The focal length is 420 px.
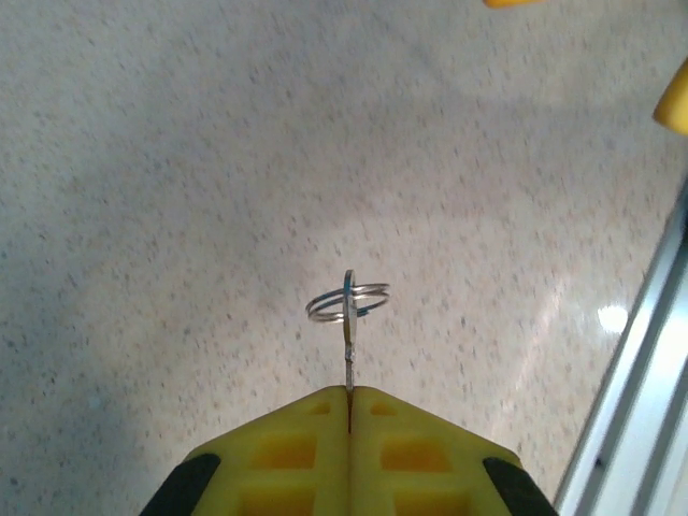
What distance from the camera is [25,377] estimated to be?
272 millimetres

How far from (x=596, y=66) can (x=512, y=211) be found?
0.472 feet

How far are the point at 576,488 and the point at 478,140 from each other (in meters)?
0.241

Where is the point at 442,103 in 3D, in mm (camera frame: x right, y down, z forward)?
(75, -118, 319)

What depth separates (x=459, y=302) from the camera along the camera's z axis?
0.933 feet

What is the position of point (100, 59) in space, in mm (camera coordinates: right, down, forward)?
(-192, -156, 327)

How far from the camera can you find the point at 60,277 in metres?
0.287

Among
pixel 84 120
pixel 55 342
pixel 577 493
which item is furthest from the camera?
pixel 84 120

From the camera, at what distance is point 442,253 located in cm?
29.2

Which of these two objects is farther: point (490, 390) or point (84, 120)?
point (84, 120)

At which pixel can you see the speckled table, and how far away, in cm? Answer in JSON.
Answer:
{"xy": [161, 214], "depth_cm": 29.8}

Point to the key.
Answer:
(349,342)

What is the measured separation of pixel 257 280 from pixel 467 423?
0.546 feet

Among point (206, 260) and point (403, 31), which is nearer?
point (206, 260)

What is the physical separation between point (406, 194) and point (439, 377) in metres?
0.129

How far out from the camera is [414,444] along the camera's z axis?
70mm

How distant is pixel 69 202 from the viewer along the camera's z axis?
300mm

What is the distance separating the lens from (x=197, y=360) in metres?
0.275

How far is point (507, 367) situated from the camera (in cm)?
27.5
